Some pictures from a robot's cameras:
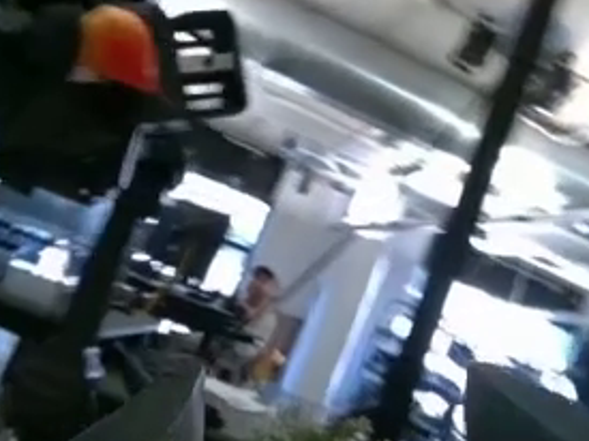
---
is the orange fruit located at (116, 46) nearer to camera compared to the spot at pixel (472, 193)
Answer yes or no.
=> Yes
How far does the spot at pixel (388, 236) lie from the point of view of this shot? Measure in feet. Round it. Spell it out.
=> Eighteen feet
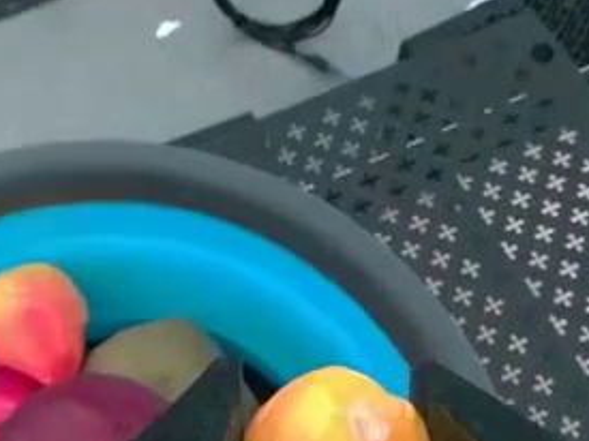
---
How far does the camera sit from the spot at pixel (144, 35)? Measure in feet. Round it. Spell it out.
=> Five feet
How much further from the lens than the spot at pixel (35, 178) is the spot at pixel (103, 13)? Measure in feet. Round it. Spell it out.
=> Five feet
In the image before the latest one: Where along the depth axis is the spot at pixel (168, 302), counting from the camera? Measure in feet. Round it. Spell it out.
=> Twelve feet
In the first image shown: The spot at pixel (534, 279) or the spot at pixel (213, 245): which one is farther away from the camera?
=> The spot at pixel (534, 279)
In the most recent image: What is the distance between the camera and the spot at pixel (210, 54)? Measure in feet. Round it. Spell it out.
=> Five feet
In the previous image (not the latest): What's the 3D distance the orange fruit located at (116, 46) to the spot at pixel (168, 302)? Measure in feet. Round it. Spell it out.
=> Twelve feet
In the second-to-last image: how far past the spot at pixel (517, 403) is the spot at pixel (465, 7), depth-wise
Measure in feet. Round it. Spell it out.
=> Thirteen feet
